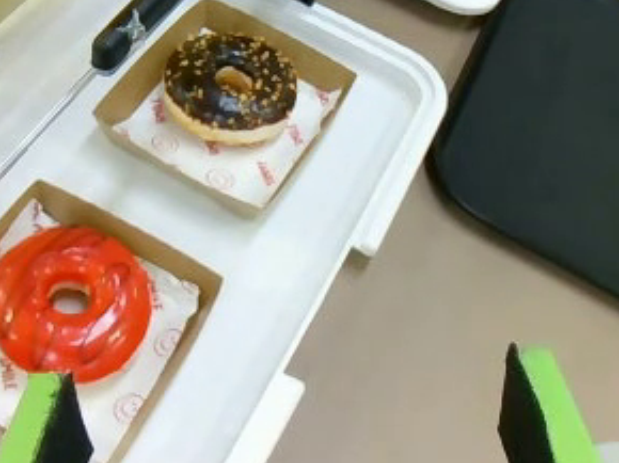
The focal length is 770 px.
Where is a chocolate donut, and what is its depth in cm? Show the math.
Position in the image: (229, 86)
Edges: (165, 84), (295, 93)
Size in the image = sqrt((295 - 165)^2 + (93 - 84)^2) = 130 px
True size: about 8.9 cm
Depth = focal length * true size / size in the image = 770 * 8.9 / 130 = 52.7 cm
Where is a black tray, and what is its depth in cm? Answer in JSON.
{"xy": [585, 139], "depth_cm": 59.0}
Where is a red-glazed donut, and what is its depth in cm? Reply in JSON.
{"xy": [88, 342], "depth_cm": 39.2}
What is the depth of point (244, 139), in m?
0.508
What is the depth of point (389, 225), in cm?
51.2
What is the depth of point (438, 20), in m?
0.642
